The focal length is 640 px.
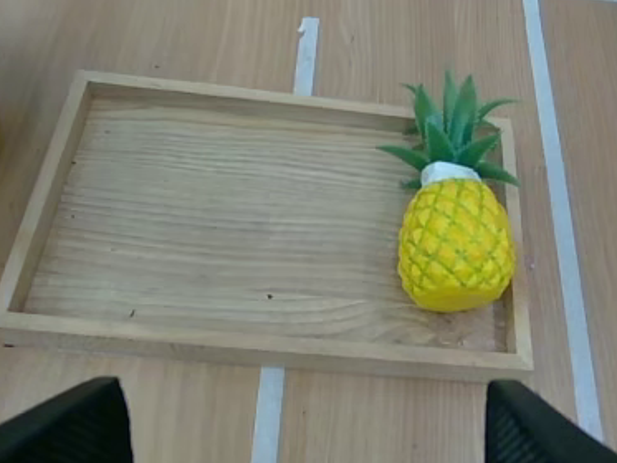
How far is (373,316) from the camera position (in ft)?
1.093

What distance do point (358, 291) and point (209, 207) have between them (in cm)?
9.5

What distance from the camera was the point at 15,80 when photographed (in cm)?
41.3

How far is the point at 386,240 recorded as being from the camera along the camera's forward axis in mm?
355

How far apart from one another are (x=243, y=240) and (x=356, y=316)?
0.242ft

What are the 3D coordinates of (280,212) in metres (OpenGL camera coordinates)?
(-0.015, 0.011, -0.362)

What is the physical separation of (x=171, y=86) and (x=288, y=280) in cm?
13.7

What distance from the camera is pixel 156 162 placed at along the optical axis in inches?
14.80

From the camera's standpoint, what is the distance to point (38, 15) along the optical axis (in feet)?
1.443

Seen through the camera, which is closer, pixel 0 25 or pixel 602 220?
pixel 602 220

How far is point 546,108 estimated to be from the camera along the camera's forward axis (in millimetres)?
418

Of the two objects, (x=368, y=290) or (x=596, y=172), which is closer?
(x=368, y=290)

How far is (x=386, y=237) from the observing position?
35.6 cm

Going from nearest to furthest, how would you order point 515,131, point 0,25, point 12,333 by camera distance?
point 12,333 < point 515,131 < point 0,25

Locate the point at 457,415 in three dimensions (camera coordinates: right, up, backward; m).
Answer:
(0.075, -0.093, -0.317)

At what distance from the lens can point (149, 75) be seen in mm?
419

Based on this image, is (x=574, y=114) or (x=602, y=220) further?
(x=574, y=114)

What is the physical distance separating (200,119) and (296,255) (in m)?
0.106

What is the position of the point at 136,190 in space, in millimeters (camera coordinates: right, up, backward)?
(-94, 22, -366)

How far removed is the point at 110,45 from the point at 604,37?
1.144 ft

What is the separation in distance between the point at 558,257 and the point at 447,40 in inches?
7.02

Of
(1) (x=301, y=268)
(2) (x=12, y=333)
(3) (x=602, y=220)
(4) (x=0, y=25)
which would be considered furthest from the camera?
(4) (x=0, y=25)

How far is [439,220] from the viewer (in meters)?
0.300
